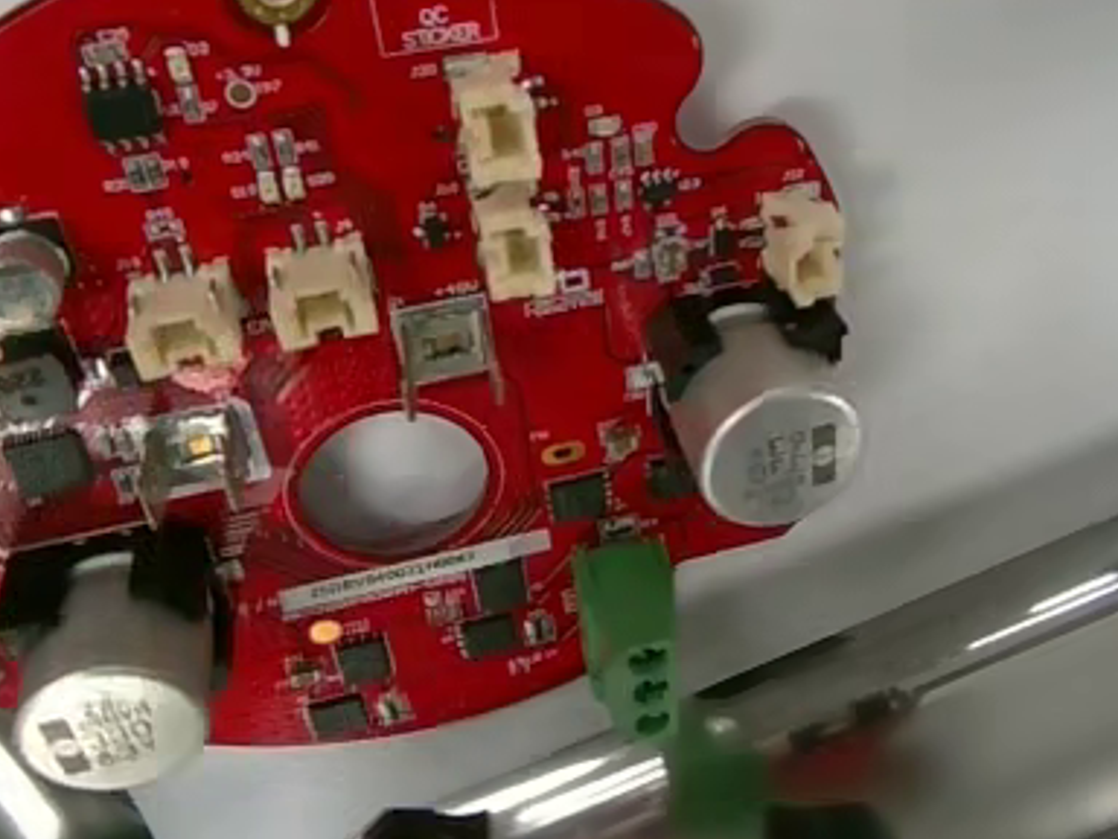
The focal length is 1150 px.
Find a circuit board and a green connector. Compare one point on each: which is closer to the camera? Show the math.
Circuit board: at (254, 202), depth: about 9.3 cm
Green connector: at (624, 604), depth: about 11.8 cm
Comparison: 9.3 < 11.8
Closer: circuit board
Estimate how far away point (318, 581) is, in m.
0.117
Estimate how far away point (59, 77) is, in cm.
8.5
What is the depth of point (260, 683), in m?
0.122
